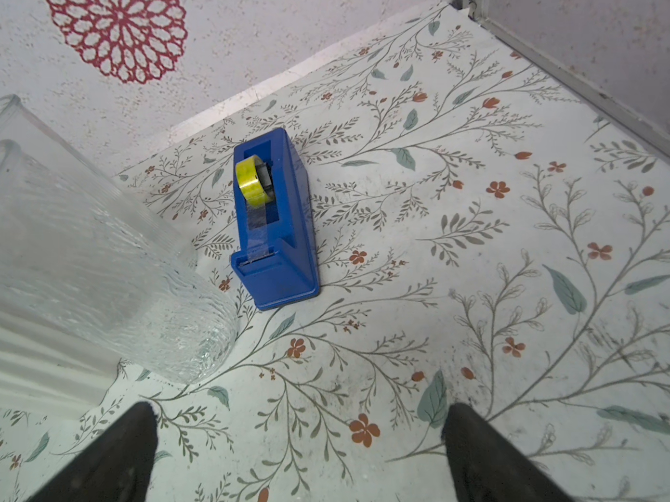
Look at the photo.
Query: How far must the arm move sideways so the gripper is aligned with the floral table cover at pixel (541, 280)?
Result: 164 millimeters right.
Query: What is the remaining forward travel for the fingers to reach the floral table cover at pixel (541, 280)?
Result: 127 millimeters.
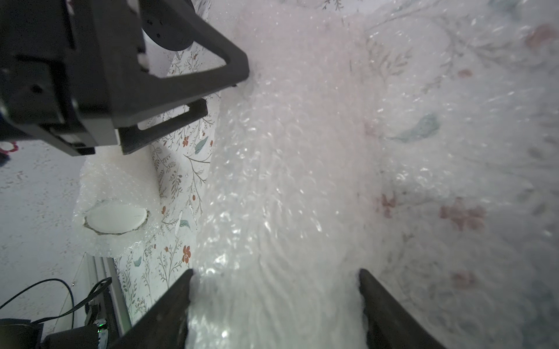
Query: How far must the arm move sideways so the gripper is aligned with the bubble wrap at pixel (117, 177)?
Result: 217 millimeters left.
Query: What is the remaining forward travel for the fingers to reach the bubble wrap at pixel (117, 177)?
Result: 166 millimeters.
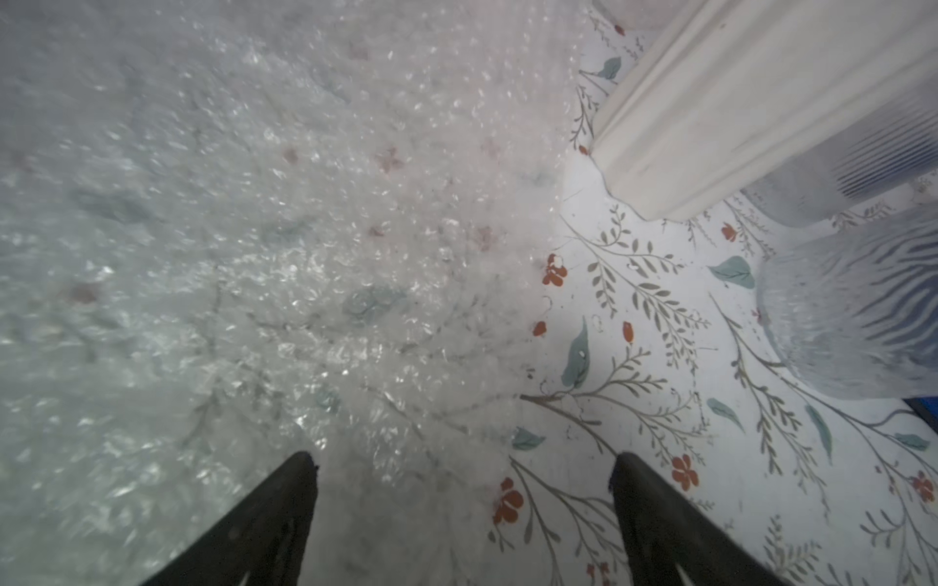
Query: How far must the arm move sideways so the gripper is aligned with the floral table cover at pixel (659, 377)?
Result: 95 millimeters right.
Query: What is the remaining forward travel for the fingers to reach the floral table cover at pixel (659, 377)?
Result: 65 millimeters.
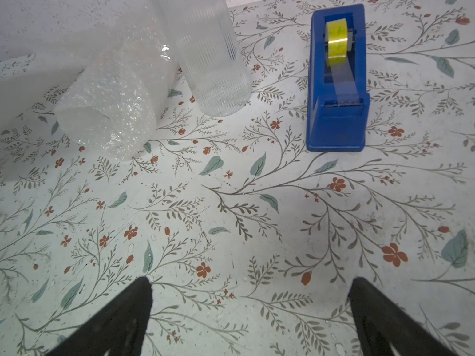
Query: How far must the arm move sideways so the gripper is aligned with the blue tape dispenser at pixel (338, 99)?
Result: 77 millimeters right.
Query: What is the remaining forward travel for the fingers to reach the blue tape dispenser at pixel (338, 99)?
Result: 133 millimeters.
